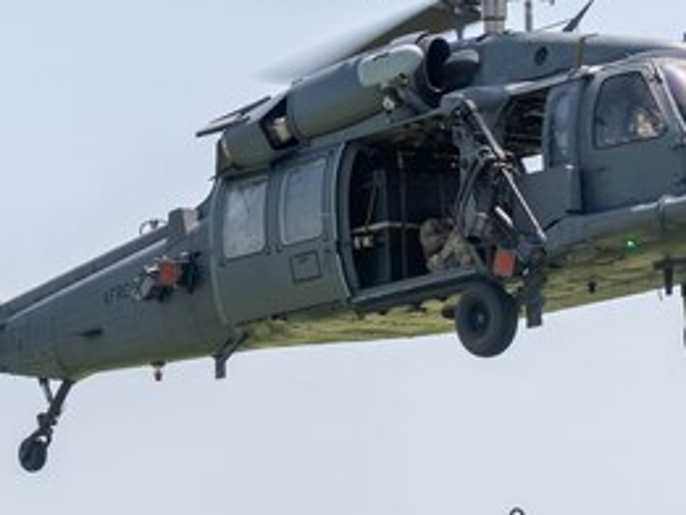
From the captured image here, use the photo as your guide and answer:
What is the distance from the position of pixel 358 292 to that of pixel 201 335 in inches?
108

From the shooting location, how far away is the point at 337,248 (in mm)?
24098

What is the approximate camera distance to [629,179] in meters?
22.0

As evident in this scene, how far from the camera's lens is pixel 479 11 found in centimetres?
2402

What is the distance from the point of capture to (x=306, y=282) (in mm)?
24506

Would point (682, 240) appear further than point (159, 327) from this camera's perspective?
No

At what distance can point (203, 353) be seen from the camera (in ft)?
86.9

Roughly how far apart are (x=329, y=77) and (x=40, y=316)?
6042mm

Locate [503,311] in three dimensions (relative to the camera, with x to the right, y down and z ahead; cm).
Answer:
(149, 50, 2267)

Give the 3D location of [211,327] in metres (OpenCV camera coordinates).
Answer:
(-1.40, 0.74, 26.08)

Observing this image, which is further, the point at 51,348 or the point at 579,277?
the point at 51,348

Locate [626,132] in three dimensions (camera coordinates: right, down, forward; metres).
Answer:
(2.57, -1.13, 22.02)

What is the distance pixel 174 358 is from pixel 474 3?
5557 millimetres

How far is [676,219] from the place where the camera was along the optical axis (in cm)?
2134

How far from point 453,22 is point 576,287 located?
3058 millimetres

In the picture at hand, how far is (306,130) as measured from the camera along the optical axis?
24333 mm

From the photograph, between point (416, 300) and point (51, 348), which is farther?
point (51, 348)

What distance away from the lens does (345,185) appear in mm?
24078

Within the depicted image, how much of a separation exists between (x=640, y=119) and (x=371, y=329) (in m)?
4.53

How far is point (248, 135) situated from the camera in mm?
24880

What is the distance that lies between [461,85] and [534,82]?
0.79 meters
